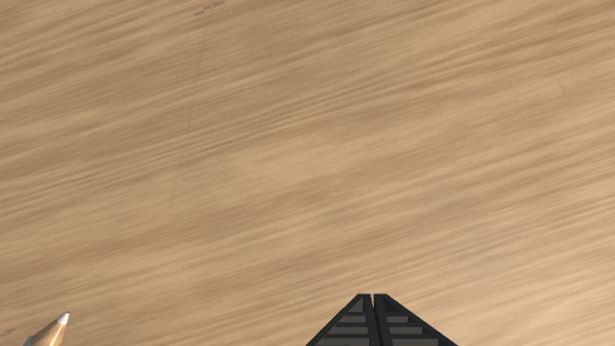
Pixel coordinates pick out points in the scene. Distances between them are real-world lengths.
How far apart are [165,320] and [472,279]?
91 mm

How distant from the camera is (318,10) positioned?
0.151m

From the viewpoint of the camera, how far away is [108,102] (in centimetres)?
15.6

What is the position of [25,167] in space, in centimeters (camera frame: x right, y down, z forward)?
(-7.7, -0.1, 16.0)

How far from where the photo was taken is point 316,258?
0.554ft

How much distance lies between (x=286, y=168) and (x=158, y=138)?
3.6 centimetres

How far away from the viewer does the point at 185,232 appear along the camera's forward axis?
0.544ft

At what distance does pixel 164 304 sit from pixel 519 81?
11.9cm

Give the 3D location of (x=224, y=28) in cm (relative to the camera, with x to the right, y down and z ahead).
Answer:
(-2.2, -3.8, 15.2)

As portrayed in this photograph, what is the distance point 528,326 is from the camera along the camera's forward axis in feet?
0.578

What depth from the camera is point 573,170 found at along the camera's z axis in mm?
164

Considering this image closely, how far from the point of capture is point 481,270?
17.1cm

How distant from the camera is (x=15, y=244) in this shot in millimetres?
166

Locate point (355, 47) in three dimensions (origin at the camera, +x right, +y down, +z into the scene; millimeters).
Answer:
(13, -33, 154)

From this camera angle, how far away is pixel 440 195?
6.49 inches

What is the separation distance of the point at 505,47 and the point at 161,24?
0.300ft
